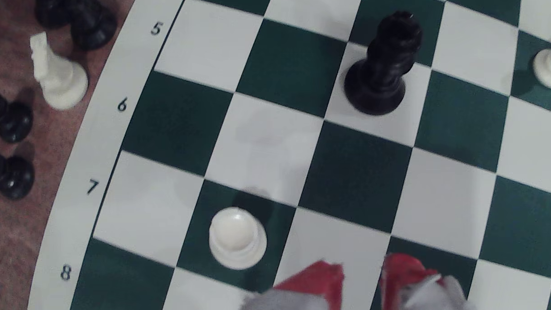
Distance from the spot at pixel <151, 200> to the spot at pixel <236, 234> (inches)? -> 1.8
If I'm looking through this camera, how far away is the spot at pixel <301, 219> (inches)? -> 8.1
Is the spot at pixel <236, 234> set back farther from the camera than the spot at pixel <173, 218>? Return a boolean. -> False
